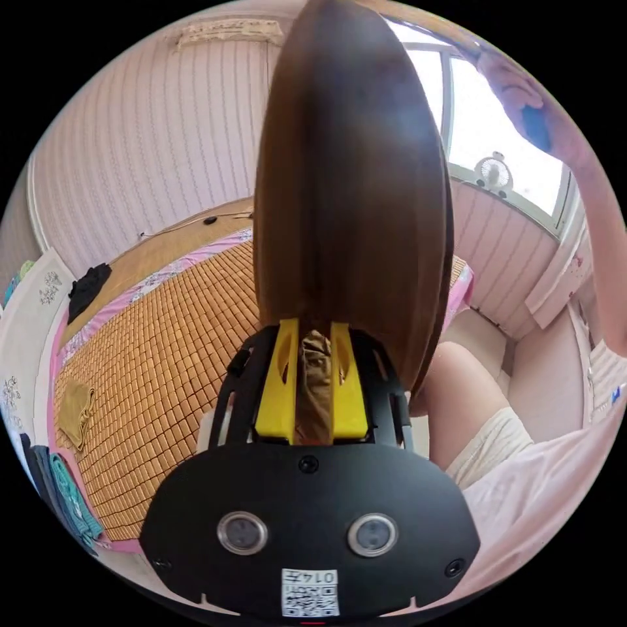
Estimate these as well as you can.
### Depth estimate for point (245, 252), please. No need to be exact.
0.83 m.

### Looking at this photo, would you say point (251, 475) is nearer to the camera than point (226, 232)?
Yes.

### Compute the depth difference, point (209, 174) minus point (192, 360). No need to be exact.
0.87 m.

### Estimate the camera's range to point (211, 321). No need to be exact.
0.54 m.

